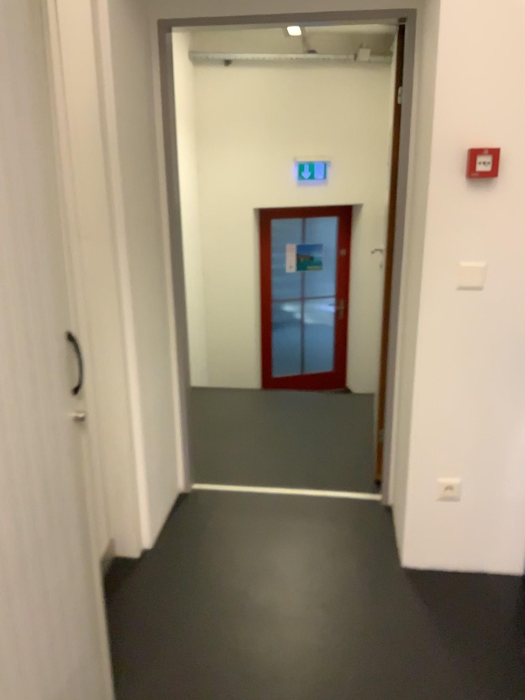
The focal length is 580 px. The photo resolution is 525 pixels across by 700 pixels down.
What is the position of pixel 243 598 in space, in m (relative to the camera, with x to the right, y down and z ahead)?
(-0.07, 0.93, 2.12)

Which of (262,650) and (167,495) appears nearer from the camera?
(262,650)

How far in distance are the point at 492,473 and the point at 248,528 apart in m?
1.03

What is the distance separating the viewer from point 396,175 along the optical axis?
2.30 m

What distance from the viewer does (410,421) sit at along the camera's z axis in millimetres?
2145

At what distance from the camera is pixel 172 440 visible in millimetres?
2676

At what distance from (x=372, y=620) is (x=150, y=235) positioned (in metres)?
1.62

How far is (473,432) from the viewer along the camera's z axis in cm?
210

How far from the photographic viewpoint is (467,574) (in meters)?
2.25

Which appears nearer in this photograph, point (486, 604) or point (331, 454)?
point (486, 604)

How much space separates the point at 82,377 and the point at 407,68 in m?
1.62

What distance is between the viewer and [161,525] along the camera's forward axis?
2.54 metres

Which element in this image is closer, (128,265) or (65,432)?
(65,432)

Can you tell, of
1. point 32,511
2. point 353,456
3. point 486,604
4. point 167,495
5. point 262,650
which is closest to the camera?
point 32,511

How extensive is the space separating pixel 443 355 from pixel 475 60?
3.06ft

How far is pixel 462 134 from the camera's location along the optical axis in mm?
1808

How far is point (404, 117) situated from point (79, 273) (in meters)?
1.31

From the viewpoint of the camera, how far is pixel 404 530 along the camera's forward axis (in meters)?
2.26

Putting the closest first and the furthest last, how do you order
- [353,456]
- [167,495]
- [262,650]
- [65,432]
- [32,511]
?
[32,511] < [65,432] < [262,650] < [167,495] < [353,456]

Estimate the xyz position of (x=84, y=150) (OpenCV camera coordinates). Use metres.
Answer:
(-0.57, -0.61, 1.87)

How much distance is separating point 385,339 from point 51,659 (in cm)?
181

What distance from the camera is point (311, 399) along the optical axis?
3914mm

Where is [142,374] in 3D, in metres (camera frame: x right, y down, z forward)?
(-0.46, 0.13, 2.27)
